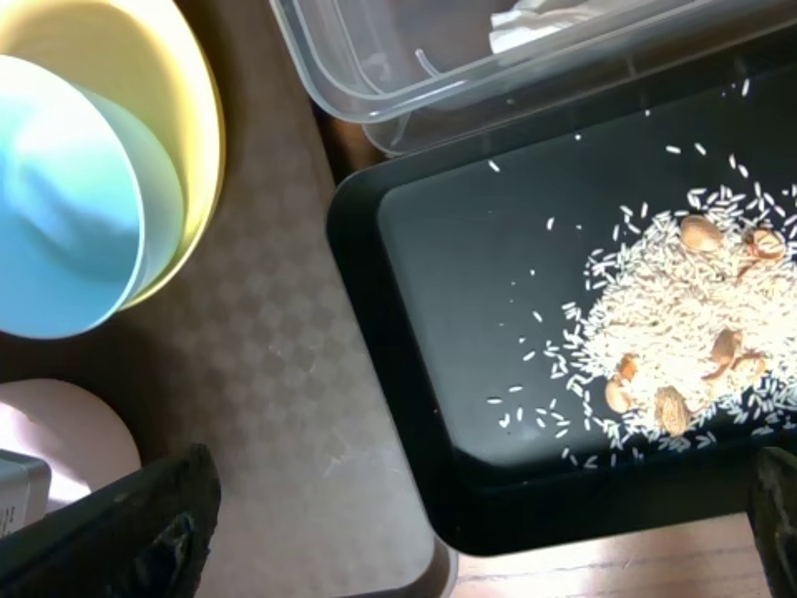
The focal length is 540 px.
How far past the fingertips, in the pointing direction, is the light-blue bowl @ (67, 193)?
[A] 196 mm
[B] 53 mm
[C] 102 mm
[A] 196 mm
Along the gripper's pointing direction, how far is the fingertip plane from the yellow plate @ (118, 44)?
[A] 206 mm
[B] 395 mm
[A] 206 mm
is the light-blue bowl left of the jaws
[A] Yes
[B] No
[A] Yes
Before approaching the yellow plate, how far must I move horizontally and vertically to be lined up?
[A] right by 171 mm / down by 75 mm
[B] left by 171 mm / down by 75 mm
[C] right by 171 mm / up by 75 mm
[D] left by 171 mm / up by 75 mm
[D] left by 171 mm / up by 75 mm
